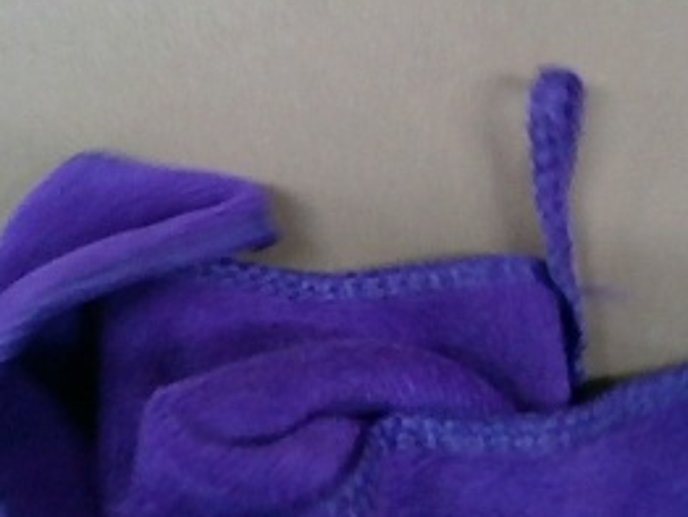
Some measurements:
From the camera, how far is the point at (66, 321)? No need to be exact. I'd estimate 16 centimeters.
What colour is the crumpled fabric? Purple
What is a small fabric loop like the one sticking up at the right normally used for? It is normally used to hang the item on a hook.
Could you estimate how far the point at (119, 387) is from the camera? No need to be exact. The point at (119, 387) sits about 16 centimeters away.
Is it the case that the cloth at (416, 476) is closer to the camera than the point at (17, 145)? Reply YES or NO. YES
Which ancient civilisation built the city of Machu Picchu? The Inca
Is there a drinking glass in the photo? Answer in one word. No
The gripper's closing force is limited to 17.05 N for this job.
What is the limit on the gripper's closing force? 17.05 N
